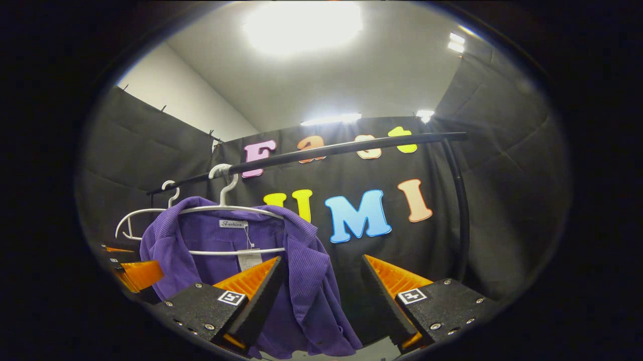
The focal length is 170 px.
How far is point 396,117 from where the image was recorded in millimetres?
1160

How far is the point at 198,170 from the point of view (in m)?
0.962

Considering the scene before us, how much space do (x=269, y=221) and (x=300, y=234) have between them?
0.237ft

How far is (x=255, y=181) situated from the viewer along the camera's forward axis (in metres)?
1.033

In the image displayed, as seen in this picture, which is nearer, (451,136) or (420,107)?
(451,136)

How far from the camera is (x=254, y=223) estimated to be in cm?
27.9

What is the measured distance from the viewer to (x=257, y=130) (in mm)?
2841

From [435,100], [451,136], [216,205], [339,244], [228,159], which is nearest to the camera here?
[451,136]

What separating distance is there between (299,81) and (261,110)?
0.891 m

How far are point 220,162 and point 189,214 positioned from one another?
1104mm

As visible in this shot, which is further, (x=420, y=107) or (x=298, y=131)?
(x=420, y=107)

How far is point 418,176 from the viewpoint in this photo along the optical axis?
91.6 cm

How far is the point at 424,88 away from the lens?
1.795 m

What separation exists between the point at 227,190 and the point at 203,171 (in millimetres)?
1080

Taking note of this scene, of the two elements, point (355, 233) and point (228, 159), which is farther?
point (228, 159)

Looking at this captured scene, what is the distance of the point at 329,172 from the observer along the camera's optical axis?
3.313 feet

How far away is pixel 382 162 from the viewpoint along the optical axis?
3.277 ft

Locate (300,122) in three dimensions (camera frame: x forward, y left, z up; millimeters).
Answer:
(2777, 412, 1317)

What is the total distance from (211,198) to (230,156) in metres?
0.408

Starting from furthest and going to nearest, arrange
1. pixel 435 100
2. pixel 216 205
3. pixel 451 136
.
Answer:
pixel 435 100
pixel 216 205
pixel 451 136

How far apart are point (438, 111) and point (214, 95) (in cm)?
274.1

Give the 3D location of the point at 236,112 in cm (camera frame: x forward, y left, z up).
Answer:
(217.1, 144.4, 138.0)

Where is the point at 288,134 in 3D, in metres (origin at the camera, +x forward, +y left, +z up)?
(1.175, 0.265, 0.438)
